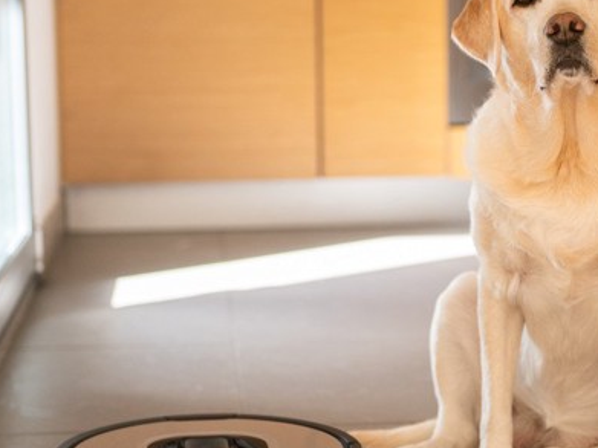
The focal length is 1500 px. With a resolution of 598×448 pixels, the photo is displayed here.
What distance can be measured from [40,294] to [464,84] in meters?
2.19

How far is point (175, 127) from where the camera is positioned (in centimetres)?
634

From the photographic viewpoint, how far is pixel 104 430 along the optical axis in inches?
114

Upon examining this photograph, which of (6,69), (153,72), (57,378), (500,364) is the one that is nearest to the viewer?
(500,364)

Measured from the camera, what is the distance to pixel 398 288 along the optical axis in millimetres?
5011

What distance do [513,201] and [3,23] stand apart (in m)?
2.49

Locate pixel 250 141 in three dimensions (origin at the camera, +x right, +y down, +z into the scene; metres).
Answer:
(-0.21, -0.35, 6.37)

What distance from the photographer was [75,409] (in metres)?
3.56

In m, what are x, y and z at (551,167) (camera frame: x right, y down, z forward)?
(0.46, -0.10, 2.73)

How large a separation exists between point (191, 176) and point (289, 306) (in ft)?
5.77

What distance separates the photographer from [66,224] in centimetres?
634

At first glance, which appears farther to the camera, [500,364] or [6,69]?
[6,69]

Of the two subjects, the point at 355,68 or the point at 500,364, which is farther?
the point at 355,68

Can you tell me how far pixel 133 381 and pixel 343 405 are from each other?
579 millimetres

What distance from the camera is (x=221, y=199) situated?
6.39 meters

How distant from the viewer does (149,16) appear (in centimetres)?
626

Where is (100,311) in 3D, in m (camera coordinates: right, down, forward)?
(-0.62, 0.27, 4.73)

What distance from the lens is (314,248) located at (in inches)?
230

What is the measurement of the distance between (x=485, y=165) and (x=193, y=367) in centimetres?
140

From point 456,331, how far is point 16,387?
126cm

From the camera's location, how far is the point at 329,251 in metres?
5.77

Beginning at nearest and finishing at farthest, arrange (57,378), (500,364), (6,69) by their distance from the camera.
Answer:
(500,364) → (57,378) → (6,69)

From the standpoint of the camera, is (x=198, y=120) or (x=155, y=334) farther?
(x=198, y=120)
